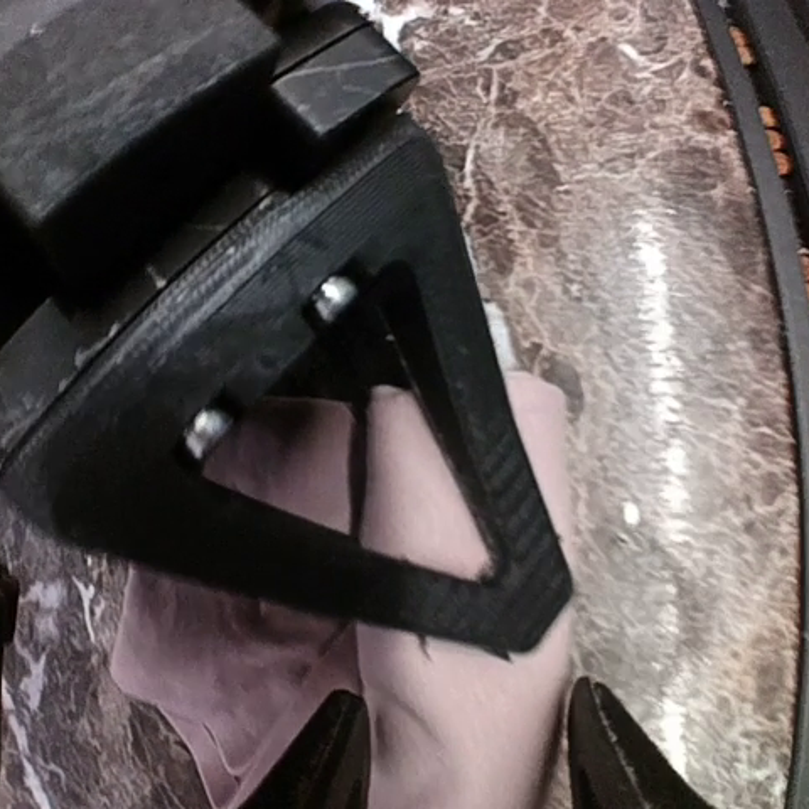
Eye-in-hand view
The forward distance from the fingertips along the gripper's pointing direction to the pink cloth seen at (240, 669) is 0.017 m.
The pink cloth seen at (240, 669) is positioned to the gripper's left.
